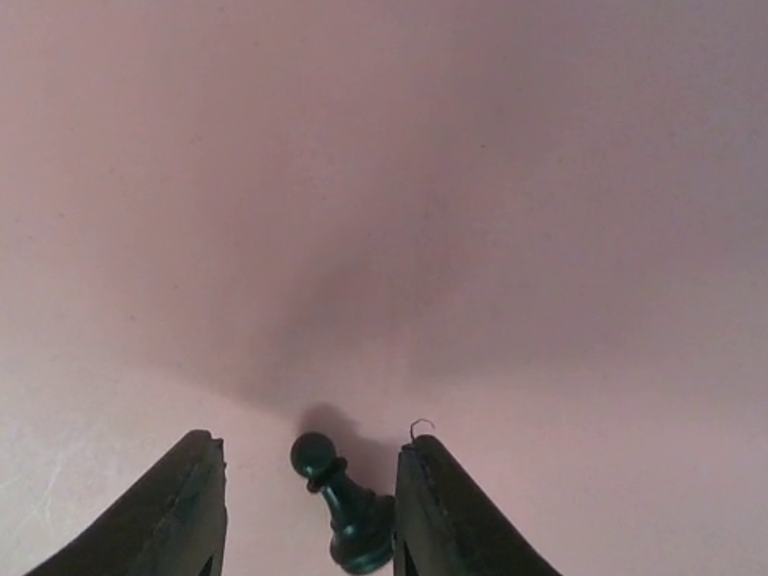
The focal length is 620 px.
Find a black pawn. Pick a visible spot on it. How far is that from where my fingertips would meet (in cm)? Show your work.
Where the fingertips would meet: at (317, 467), depth ~ 9.5 cm
Black pawn: at (361, 513), depth ~ 10.6 cm
Ahead = object depth - fingertip depth = 10.6 - 9.5 = 1.1 cm
Right of the fingertips ~ 0.8 cm
Down from the fingertips ~ 1.2 cm
Total distance = sqrt(ahead**2 + right**2 + down**2) = sqrt(1.1**2 + 0.8**2 + 1.2**2) = 1.8 cm
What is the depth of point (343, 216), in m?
0.105
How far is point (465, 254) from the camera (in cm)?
10.8
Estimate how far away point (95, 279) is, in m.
0.103
